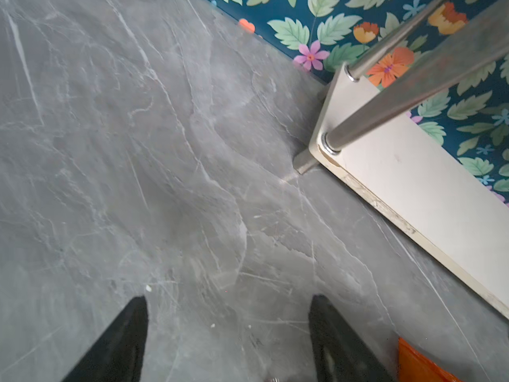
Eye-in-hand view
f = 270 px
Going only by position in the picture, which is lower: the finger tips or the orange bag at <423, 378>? In the picture, the orange bag at <423, 378> appears lower than the finger tips.
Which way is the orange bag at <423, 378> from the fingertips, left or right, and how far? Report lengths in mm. Maybe 210 millimetres right.
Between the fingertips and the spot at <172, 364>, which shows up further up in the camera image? In the camera image, the fingertips appear further up.
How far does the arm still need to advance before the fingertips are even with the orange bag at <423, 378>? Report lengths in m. I'd say 0.100 metres.
